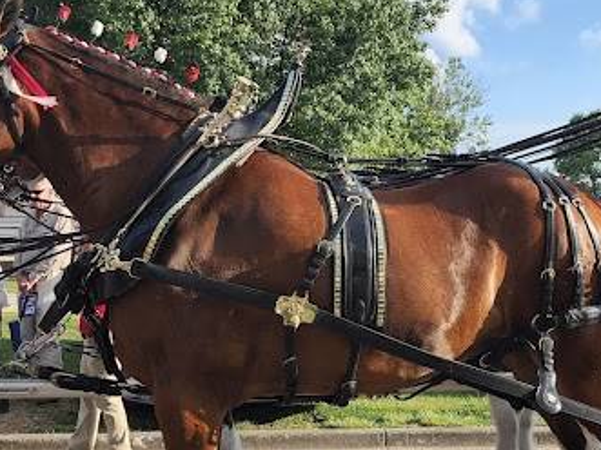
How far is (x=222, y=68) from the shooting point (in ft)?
42.1

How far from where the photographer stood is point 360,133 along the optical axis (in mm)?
13902

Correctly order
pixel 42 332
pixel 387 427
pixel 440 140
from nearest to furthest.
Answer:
pixel 42 332 → pixel 387 427 → pixel 440 140

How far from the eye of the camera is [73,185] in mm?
3731

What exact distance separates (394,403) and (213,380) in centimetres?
515

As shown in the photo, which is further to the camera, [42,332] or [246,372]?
[42,332]

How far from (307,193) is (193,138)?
0.49 metres

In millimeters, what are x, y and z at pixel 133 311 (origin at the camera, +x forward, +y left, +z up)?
(3455, 616, -326)

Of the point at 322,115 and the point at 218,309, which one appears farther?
the point at 322,115

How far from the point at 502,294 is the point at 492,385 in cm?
43

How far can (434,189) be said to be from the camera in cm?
383

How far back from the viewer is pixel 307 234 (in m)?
3.46

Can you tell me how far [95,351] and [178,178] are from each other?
1.36 meters

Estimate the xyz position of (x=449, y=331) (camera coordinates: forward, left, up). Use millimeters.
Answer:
(3560, -603, -431)

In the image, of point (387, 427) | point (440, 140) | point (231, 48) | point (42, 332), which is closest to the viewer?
point (42, 332)

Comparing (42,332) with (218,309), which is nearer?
(218,309)

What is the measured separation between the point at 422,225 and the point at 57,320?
1.56m

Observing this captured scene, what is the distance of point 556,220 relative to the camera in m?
3.76

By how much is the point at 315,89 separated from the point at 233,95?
33.0ft

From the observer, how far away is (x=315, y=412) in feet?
25.1

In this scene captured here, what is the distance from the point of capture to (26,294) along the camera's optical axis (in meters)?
6.41

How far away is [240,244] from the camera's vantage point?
346 centimetres

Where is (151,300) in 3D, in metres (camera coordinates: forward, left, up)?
(3.42, 0.54, -0.28)
